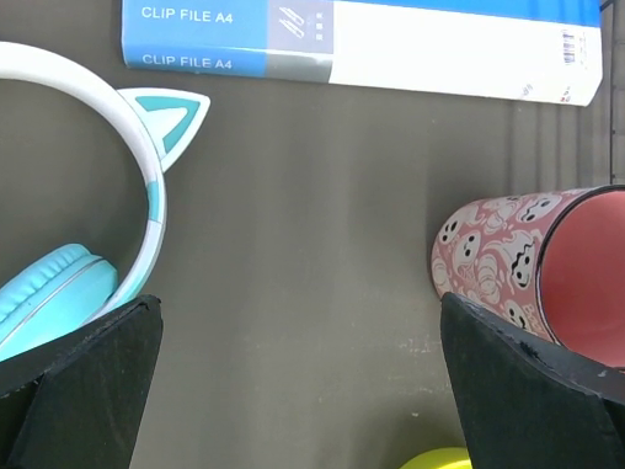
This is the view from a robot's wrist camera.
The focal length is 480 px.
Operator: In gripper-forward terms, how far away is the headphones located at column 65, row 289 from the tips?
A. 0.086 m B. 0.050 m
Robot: B. 0.050 m
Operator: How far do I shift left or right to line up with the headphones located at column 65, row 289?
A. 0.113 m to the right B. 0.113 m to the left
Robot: B. 0.113 m to the left
